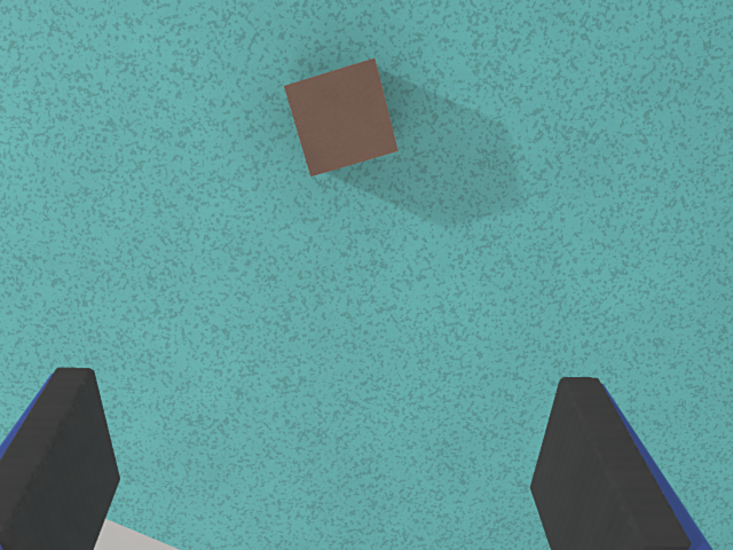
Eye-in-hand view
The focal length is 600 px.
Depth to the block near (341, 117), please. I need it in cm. Its depth is about 19.6 cm.
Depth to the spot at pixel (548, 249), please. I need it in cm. Its depth is about 24.6 cm.
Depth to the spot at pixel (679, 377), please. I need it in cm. Its depth is about 26.7 cm.
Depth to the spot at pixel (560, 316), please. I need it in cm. Its depth is about 25.5 cm.
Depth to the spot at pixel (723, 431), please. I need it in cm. Its depth is about 27.6 cm.
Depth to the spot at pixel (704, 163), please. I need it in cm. Its depth is about 24.1 cm.
